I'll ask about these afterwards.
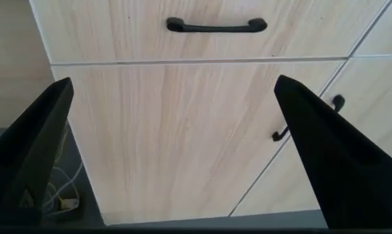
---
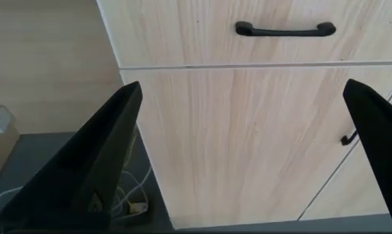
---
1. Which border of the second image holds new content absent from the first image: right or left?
Left.
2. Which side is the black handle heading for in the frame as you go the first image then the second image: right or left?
Right.
